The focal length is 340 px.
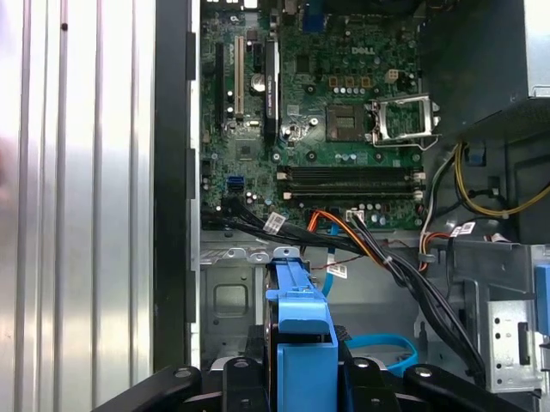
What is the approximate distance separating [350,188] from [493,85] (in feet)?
0.504

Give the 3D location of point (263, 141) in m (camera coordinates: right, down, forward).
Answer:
(-0.011, -0.076, 0.369)

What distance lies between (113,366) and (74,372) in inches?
1.60

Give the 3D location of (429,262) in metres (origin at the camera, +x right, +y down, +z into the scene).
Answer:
(0.158, 0.052, 0.345)

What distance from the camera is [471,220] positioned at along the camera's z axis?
1.243ft

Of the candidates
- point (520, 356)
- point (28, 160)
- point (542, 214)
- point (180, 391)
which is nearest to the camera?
point (180, 391)

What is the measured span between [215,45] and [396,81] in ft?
0.673

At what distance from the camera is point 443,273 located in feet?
1.087

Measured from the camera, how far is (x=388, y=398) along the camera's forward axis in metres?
0.094

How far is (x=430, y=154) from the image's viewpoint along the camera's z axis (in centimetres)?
39.2

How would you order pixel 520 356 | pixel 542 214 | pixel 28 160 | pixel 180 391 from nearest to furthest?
1. pixel 180 391
2. pixel 520 356
3. pixel 542 214
4. pixel 28 160

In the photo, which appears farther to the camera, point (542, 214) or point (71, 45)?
point (71, 45)

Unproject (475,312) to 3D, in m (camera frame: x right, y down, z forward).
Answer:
(0.173, 0.086, 0.288)

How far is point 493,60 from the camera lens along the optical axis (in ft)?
0.903

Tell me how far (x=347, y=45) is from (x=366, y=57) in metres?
0.025

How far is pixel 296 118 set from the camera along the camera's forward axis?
374mm

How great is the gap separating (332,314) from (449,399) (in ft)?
0.952

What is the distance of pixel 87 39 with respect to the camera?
15.10 inches

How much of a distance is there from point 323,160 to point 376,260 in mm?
123

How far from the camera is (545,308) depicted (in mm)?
223

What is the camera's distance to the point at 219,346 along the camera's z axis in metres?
0.367

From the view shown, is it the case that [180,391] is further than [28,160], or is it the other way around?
[28,160]
